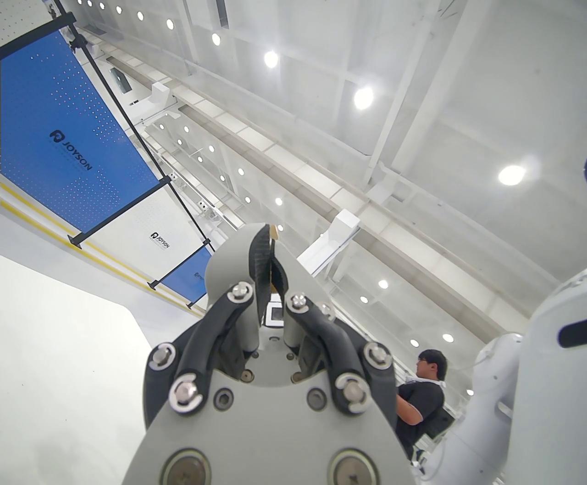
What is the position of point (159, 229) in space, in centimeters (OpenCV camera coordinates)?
(-150.8, -19.9, 276.6)

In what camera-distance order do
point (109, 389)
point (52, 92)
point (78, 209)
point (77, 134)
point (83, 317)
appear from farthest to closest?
point (78, 209)
point (77, 134)
point (52, 92)
point (83, 317)
point (109, 389)

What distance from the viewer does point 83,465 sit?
0.755 ft

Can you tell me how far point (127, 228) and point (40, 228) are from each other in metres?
0.82

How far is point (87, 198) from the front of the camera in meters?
1.94

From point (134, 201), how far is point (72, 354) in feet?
7.73

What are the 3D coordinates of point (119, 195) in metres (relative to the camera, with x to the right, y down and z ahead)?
(-1.581, -0.492, 2.141)

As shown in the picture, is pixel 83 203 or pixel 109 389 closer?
pixel 109 389

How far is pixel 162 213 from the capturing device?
263.7cm

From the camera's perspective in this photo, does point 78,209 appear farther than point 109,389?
Yes

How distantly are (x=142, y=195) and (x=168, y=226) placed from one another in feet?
1.97

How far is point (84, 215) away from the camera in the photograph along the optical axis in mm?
2016

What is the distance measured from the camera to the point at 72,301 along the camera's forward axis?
455 mm

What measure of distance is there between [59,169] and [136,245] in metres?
1.19

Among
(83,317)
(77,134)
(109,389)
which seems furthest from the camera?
(77,134)

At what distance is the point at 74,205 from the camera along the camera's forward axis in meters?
1.89

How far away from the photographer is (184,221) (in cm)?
297.8

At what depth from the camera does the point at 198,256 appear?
12.039ft

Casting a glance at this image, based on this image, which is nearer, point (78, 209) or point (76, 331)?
point (76, 331)

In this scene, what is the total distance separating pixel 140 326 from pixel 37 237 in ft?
3.76

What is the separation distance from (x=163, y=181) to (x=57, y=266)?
1.26 meters

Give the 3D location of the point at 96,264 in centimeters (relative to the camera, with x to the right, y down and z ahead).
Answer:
(-186.5, 20.2, 217.5)

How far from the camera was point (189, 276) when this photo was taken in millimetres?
3880
